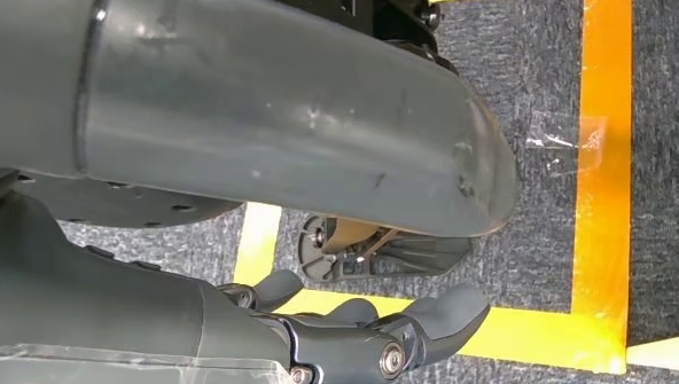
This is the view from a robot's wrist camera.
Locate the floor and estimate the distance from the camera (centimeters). (670,193), 62.0 cm
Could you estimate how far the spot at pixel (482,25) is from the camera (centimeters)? Approx. 79.0 cm.
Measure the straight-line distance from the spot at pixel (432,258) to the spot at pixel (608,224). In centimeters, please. Approx. 23.4 cm.
